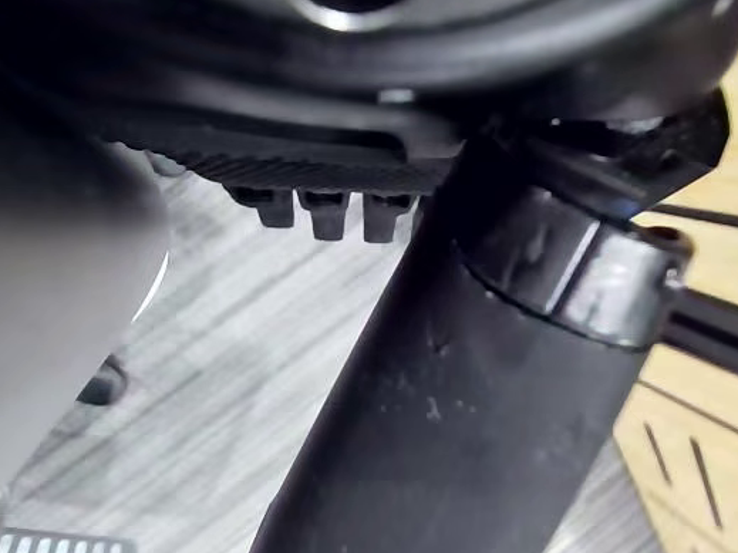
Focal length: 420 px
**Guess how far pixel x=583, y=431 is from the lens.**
0.060 m

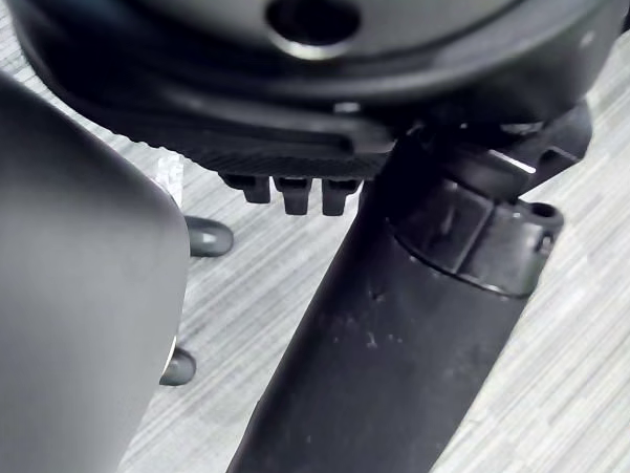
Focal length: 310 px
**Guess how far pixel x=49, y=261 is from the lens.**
0.112 m

